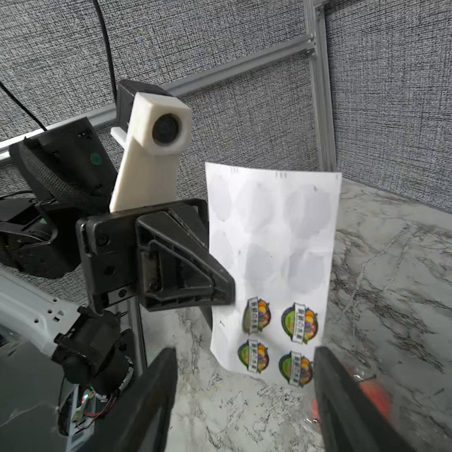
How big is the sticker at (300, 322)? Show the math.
Physical size ≈ 1.9 cm
Edges: (287, 334), (313, 311)
Size in the image = √((313 − 287)² + (334 − 311)²) = 35 px
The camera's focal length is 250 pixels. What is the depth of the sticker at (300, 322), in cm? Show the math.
Depth = focal length × physical size ÷ size in the image = 250 × 1.9 ÷ 35 = 13.6 cm
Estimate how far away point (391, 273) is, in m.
0.50
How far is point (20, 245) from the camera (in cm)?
25.4
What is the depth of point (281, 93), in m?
0.80
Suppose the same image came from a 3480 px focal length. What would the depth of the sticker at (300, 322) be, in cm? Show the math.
Depth = focal length × physical size ÷ size in the image = 3480 × 1.9 ÷ 35 = 188.9 cm
